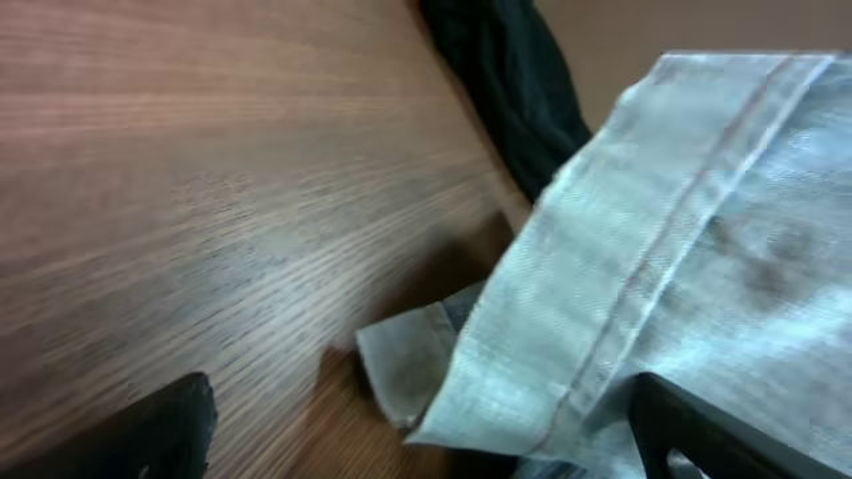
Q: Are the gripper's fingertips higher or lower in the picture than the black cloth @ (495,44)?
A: lower
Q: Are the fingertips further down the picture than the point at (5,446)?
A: no
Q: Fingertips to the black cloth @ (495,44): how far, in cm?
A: 31.9 centimeters
